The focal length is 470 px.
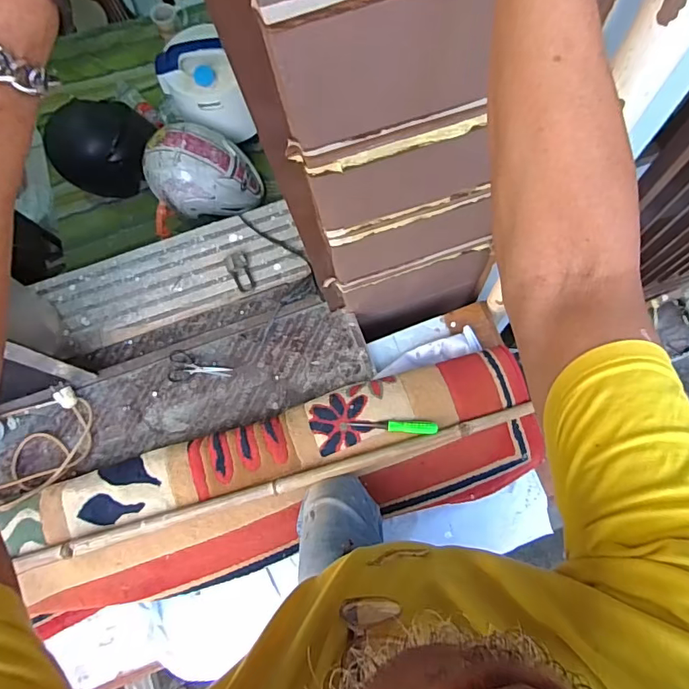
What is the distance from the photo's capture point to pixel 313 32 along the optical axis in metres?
0.42

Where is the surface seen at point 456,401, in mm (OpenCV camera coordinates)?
(224, 114, 917)

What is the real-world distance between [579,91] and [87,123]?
159.0 centimetres

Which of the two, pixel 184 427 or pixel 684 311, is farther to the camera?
pixel 684 311

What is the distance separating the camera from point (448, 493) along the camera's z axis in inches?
36.92

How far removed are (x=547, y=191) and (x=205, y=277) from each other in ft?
3.32

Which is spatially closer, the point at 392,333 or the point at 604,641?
the point at 604,641

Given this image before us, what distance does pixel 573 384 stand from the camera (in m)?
0.25

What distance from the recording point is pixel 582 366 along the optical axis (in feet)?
0.81

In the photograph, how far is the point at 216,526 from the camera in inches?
35.86

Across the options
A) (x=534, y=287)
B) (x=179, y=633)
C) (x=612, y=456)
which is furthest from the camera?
(x=179, y=633)

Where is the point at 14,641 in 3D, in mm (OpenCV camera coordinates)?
(-133, 121, 201)

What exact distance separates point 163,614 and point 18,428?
0.51 m

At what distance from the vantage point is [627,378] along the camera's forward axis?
0.23 m

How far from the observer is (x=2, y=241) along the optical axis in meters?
0.22

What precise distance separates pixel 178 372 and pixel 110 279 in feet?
1.01

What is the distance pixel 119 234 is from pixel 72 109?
35.7 cm

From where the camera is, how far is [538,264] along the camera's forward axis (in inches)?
11.19

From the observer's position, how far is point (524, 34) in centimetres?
26.6

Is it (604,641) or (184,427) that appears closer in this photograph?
(604,641)

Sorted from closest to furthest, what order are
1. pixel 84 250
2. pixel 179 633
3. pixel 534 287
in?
pixel 534 287 < pixel 179 633 < pixel 84 250

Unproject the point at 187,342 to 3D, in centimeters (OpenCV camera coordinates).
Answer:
(-35.6, -0.3, 112.7)

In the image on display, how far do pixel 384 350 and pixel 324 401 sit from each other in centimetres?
19.6
